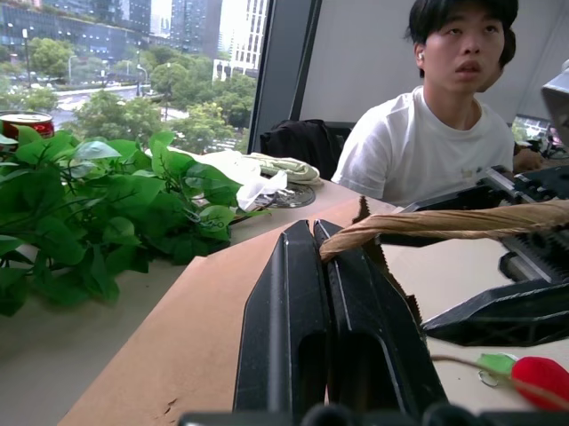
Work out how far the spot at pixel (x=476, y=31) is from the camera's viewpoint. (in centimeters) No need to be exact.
69 centimeters
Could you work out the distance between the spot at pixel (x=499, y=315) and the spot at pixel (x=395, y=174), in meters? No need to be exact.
0.76 meters
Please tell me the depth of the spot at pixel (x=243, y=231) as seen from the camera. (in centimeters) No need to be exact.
52 centimeters
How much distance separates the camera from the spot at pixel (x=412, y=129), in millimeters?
825 millimeters
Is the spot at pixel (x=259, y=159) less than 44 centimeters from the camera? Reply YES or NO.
NO
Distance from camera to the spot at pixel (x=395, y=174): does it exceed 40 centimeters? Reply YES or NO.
YES
